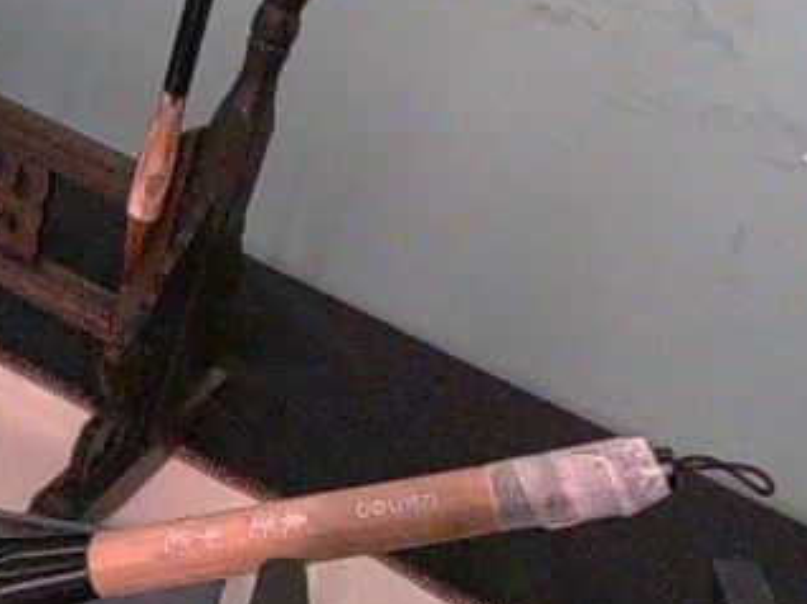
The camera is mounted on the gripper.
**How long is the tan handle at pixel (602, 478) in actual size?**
0.11 meters

